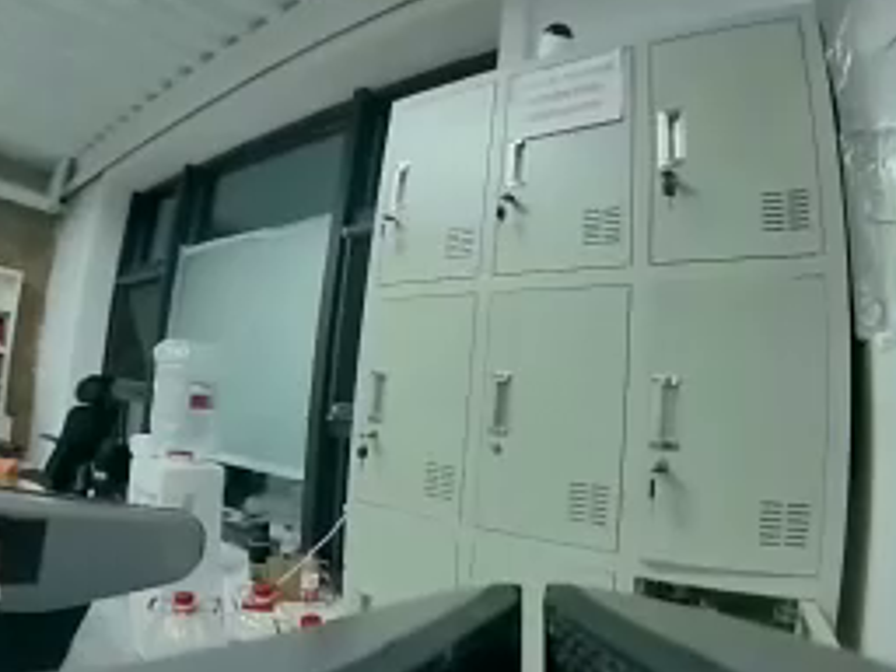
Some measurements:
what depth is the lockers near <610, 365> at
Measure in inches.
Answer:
Estimated at 30.5 inches.
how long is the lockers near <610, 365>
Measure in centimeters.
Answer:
39.3 centimeters, roughly.
